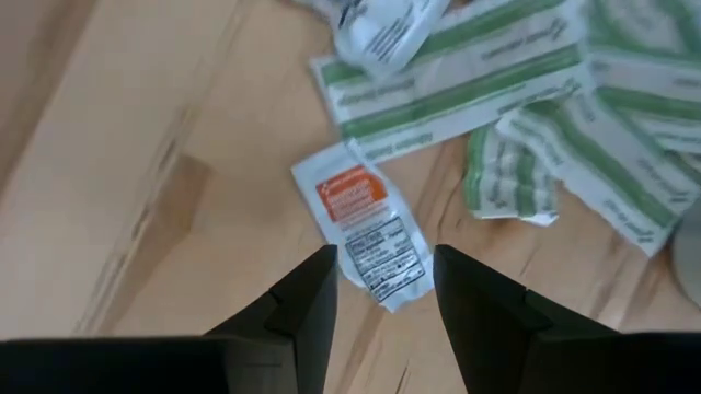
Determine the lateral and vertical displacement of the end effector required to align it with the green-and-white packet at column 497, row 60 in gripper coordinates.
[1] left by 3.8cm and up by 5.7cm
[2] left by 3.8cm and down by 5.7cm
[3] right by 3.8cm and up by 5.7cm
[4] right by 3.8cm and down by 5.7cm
[3] right by 3.8cm and up by 5.7cm
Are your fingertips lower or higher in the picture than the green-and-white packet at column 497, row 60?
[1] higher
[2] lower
[2] lower
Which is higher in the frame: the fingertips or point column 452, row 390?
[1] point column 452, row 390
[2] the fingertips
[2] the fingertips
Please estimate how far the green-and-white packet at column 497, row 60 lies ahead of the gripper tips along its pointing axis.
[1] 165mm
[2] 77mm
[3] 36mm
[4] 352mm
[3] 36mm
